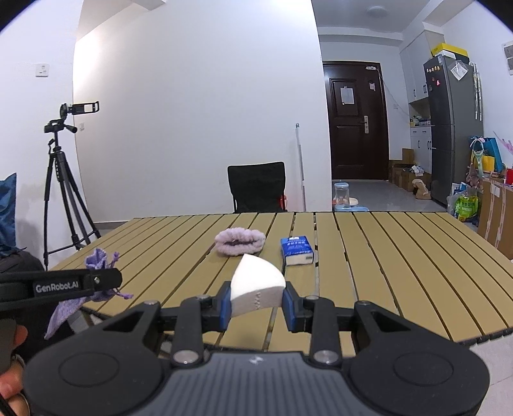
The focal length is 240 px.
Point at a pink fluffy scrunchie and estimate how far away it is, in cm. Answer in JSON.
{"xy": [239, 241], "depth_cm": 49.9}
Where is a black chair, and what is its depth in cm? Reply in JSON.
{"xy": [256, 187], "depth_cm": 146.9}
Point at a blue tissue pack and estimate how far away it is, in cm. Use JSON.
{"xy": [296, 250], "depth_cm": 44.0}
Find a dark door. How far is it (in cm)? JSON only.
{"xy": [356, 121], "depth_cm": 351.1}
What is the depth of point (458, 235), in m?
0.457
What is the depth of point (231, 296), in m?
0.127
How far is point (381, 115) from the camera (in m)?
3.347
